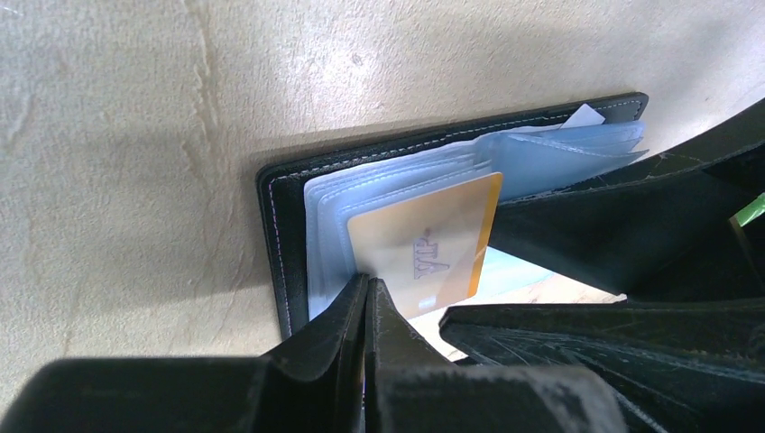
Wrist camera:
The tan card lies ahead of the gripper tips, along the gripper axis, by 0.01 m.
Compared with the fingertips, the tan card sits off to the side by 0.02 m right.
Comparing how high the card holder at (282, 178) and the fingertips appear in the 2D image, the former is higher.
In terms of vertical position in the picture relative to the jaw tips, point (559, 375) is further down.
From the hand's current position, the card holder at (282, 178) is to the left.
